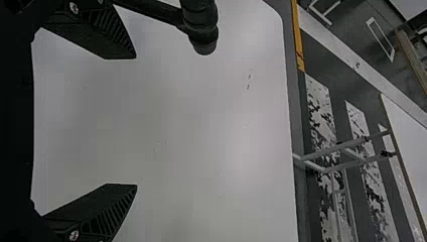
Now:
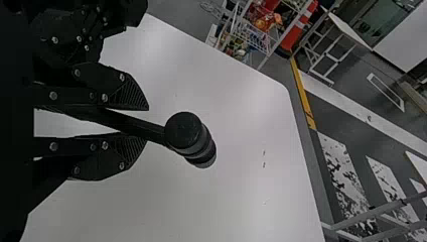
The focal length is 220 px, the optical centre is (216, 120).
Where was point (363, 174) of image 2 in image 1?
[338, 117]
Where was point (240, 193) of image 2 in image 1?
[223, 109]
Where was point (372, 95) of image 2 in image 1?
[366, 42]
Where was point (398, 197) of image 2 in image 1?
[363, 136]
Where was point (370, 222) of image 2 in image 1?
[334, 156]
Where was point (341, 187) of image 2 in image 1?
[317, 126]
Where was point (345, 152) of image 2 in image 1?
[327, 95]
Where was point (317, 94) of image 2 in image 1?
[312, 34]
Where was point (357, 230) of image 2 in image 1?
[322, 162]
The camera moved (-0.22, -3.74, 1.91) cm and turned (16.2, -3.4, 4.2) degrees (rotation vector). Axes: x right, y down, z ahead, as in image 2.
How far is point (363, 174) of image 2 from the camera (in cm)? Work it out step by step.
In image 1: (338, 117)
Lens distortion: small
With the camera's turn undone = (338, 117) rotated by (-16.2, 3.4, -4.2) degrees = (362, 171)
Disparity in y = 171 - 174 = -3 px, too small to triangulate
Depth ≈ 219.0 cm
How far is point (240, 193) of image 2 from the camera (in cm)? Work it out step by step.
In image 1: (223, 109)
Lens distortion: small
With the camera's turn undone = (223, 109) rotated by (-16.2, 3.4, -4.2) degrees = (238, 171)
Disparity in y = 171 - 193 = -22 px
Pixels from centre = 171 - 120 = 51 px
Depth = (focal length × move down - pixels from centre × move ahead) / disparity = (220 × (-3.74) - 51 × 1.91) / (-22) = (-822.8 - 97.41) / (-22) = -920.21 / (-22) = 41.8 cm
